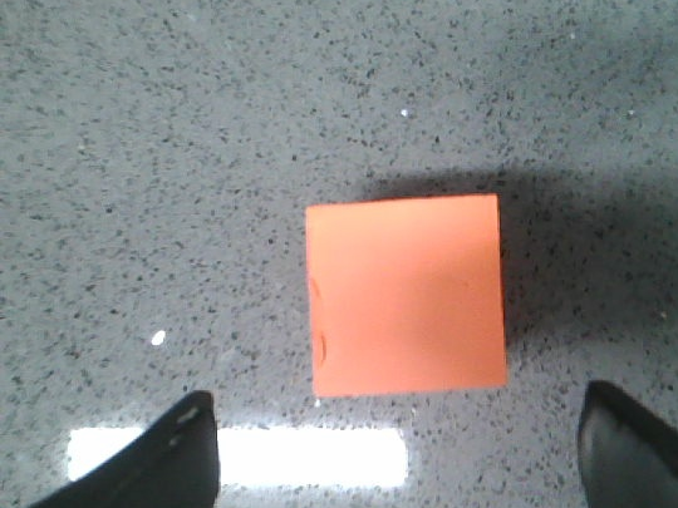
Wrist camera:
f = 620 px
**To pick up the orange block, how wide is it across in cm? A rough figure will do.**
Approximately 6 cm.

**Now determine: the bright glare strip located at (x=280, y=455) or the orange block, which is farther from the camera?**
The bright glare strip lies farther out.

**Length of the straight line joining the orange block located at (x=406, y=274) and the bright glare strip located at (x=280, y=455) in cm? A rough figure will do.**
Looks like 11 cm.

